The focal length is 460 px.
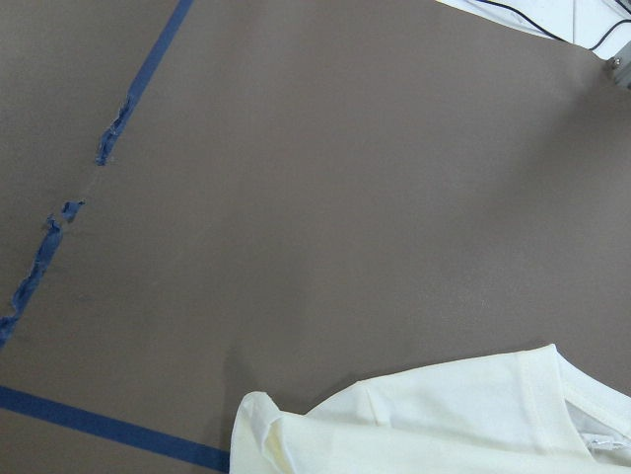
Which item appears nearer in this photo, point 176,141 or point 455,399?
point 455,399

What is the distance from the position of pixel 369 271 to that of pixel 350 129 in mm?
110

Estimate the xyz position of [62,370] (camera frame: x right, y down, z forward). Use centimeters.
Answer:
(-13.5, 7.0, 24.4)

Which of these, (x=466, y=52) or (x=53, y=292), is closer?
(x=53, y=292)

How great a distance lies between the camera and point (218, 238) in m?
0.289

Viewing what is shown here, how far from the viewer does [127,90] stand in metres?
0.319

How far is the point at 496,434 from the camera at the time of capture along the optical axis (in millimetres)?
271

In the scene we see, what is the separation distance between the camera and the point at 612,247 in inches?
13.49

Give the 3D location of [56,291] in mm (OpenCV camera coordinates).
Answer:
(-147, 29, 259)

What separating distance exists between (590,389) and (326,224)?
0.656 feet

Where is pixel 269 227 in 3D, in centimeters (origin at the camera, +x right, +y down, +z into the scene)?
(-3.0, -0.8, 29.8)

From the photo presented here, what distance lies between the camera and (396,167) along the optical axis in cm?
33.4

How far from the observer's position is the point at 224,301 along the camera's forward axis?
10.79 inches

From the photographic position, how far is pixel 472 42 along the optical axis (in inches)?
15.71

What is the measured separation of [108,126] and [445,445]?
29.0cm

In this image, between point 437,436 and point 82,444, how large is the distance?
0.192 m

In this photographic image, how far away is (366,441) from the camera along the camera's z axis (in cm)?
25.7

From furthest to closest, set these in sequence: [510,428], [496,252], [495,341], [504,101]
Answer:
[504,101] > [496,252] > [495,341] > [510,428]

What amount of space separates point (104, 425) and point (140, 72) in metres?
0.233

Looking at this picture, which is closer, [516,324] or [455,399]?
[455,399]

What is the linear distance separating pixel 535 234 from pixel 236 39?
268 millimetres

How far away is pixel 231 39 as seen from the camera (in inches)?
13.85

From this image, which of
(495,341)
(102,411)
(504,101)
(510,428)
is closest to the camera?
(102,411)
